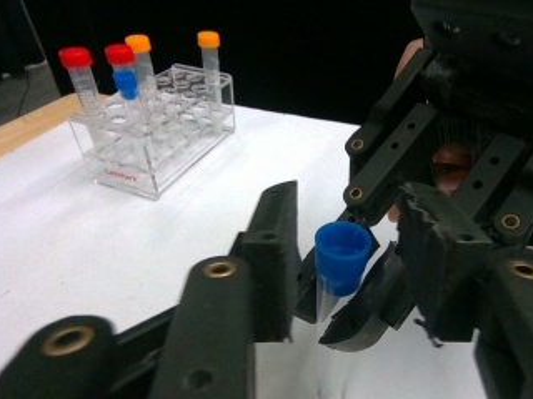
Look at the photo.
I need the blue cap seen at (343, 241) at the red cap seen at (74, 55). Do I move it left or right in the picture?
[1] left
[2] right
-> [1]
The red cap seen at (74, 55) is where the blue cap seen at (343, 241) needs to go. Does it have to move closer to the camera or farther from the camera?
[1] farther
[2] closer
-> [1]
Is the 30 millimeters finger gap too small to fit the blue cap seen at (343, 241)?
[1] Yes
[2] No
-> [2]
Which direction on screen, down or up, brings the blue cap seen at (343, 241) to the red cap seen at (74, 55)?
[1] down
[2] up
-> [2]
